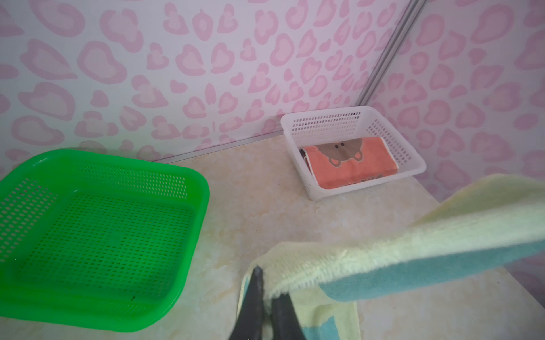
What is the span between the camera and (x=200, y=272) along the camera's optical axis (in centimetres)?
39.2

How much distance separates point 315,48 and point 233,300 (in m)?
0.607

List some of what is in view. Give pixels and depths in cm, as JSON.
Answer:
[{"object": "white basket", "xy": [414, 169], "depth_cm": 52.4}]

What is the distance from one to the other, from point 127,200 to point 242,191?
0.891ft

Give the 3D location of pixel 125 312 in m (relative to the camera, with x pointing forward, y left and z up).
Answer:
(0.285, 0.210, -0.200)

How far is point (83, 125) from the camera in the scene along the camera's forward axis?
16.26 inches

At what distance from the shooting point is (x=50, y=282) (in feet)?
1.143

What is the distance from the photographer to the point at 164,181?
16.87 inches

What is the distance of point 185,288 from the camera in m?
0.374

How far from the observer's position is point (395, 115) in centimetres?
69.4

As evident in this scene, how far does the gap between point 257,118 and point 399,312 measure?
1.881 feet

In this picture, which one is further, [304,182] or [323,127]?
[323,127]

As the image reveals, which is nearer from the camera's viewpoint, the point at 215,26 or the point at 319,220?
the point at 215,26

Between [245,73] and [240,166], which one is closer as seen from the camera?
[245,73]

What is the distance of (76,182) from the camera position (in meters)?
0.439

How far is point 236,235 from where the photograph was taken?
1.464ft

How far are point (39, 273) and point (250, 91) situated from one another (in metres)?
0.567

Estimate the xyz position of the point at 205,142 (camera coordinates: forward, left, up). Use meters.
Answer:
(0.596, 0.187, 0.078)
